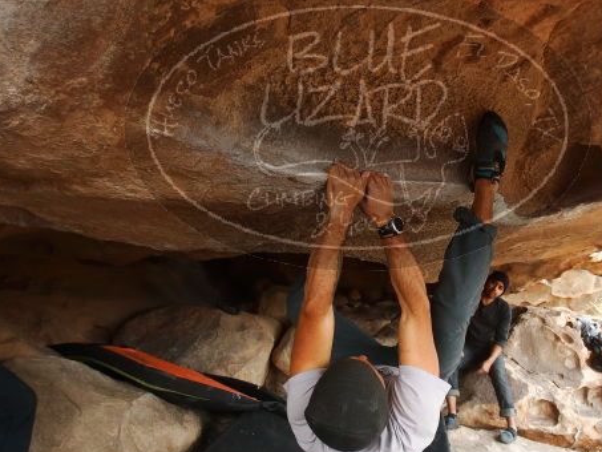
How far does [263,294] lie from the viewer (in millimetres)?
5434

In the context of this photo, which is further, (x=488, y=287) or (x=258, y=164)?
(x=488, y=287)

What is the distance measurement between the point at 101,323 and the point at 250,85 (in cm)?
337

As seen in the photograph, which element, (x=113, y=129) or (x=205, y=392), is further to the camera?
(x=205, y=392)

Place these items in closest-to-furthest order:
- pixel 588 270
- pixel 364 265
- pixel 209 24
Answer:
pixel 209 24 → pixel 364 265 → pixel 588 270

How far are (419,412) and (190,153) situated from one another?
1196 mm

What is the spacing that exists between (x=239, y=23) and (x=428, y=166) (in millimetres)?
964

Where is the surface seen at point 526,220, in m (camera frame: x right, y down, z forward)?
(1.21, -0.03, 3.11)

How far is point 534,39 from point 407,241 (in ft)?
2.68

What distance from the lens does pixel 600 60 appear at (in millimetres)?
2014

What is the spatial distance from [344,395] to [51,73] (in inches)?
50.8

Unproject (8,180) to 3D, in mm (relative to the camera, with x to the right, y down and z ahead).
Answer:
(-1053, -160, 2307)

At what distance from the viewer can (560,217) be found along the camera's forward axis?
3.11m

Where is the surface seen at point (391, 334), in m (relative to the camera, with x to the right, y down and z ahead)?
(0.78, 0.94, 5.07)

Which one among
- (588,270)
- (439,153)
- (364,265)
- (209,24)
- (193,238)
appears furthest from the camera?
(588,270)

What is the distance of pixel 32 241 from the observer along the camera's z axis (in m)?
4.37

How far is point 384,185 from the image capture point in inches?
82.2

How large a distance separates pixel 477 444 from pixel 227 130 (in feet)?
10.9

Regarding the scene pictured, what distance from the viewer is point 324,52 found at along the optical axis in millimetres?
1770

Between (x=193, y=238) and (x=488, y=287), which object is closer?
(x=193, y=238)

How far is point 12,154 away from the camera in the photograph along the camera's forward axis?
198 centimetres

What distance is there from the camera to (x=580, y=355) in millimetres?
4900

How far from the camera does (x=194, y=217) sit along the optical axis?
2.81 m
